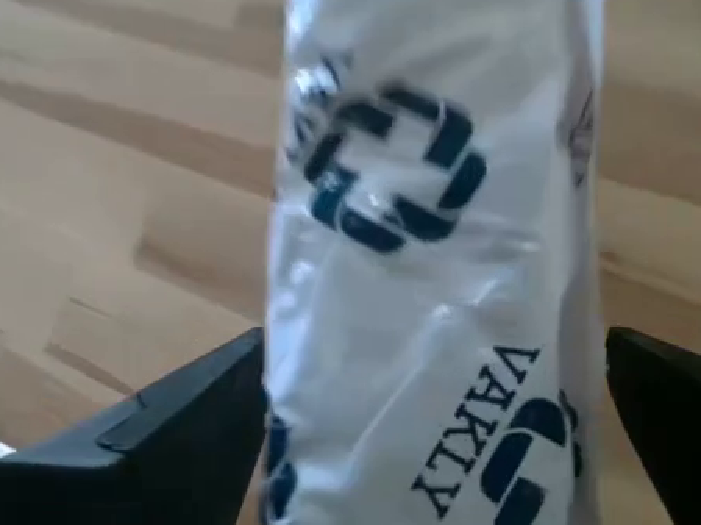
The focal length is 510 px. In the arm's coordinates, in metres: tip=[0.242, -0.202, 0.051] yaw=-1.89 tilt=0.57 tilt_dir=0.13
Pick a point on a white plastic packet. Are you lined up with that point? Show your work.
White plastic packet: pixel (431, 258)
Going straight down, the gripper lands at: (450, 346)
Gap right in the image ≈ 0.005 m, ignoring height (the point only appears left of the landing spot because of the viewpoint)
Gap up in the image ≈ 0.012 m
Image right, in the arm's axes = (cos(yaw), sin(yaw)) = (cos(-1.89), sin(-1.89)) = (-0.314, -0.949)
Image up, in the arm's axes = (-sin(yaw), cos(yaw)) = (0.949, -0.314)
Move = gap right * image right + gap up * image up = 0.005 * (-0.314, -0.949) + 0.012 * (0.949, -0.314) = (0.010, -0.009) m
Goal = tip + move = (0.242, -0.202) + (0.010, -0.009) = (0.252, -0.211) m
Distance to move = sqrt(0.010^2 + (-0.009)^2) = 0.013 m
Lined up (within 0.02 m)? 0.013 < 0.02, so yes
